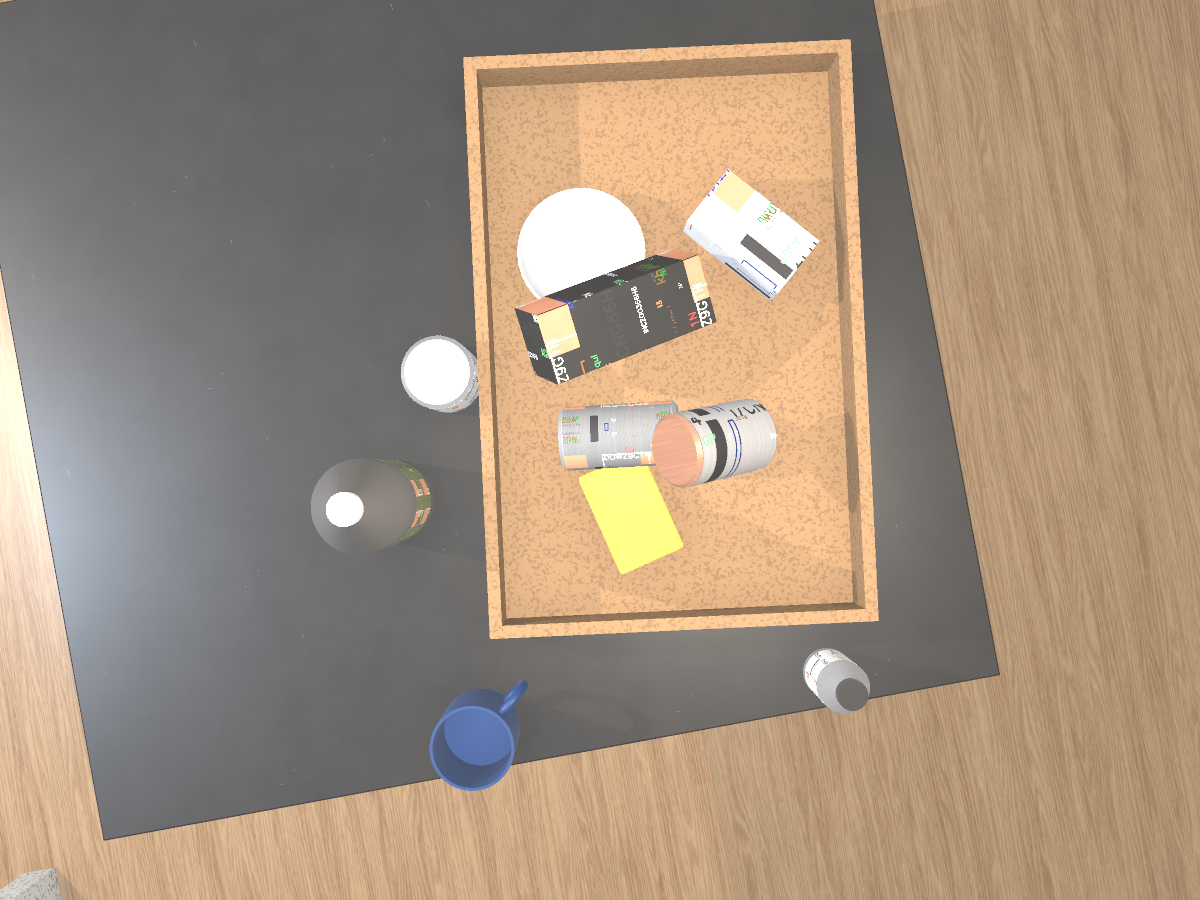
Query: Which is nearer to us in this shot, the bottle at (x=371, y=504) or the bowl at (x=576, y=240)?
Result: the bottle
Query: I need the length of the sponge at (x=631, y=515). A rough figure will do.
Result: roughly 0.1m
